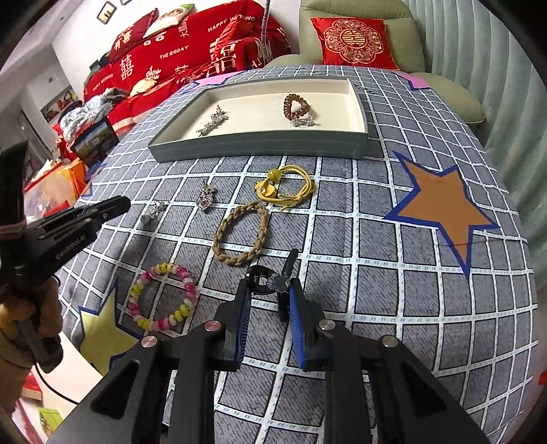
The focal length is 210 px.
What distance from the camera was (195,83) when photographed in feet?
1.770

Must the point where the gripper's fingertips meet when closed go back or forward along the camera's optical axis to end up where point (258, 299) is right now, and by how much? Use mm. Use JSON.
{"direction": "forward", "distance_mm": 21}

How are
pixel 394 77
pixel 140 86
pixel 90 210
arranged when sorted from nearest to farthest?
pixel 90 210 → pixel 394 77 → pixel 140 86

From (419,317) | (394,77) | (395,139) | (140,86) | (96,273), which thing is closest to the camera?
(419,317)

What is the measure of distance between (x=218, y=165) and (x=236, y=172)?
0.101ft

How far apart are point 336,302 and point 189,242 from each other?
0.138 m

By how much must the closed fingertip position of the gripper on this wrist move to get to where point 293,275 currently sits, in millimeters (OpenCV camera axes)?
(18, -5, 26)

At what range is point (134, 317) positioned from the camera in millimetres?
152

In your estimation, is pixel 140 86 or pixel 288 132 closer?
pixel 288 132

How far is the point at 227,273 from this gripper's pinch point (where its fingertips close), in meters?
0.050

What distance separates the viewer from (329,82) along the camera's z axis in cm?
29.5

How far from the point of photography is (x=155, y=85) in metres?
1.272

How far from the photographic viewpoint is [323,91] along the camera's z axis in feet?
1.023

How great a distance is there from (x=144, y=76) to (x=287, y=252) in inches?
85.64

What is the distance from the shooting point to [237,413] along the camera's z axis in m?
0.105

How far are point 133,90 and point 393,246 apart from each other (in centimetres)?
213.0

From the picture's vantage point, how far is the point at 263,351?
129 millimetres

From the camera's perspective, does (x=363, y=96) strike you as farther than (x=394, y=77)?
No

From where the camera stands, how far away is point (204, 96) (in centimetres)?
35.5

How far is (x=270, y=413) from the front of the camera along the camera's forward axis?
104 millimetres

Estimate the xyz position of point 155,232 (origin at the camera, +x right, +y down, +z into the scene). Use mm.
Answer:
(-122, -1, 206)

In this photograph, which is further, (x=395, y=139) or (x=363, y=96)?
(x=363, y=96)

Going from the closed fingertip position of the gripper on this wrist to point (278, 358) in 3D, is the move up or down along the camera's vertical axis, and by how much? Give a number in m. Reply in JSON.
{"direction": "down", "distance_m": 0.048}

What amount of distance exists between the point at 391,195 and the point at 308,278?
11.6 centimetres

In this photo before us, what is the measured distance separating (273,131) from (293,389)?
23.0 cm

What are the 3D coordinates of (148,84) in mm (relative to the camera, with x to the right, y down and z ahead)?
(-1014, -1268, 1227)

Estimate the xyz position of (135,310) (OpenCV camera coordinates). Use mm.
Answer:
(-120, 70, 155)
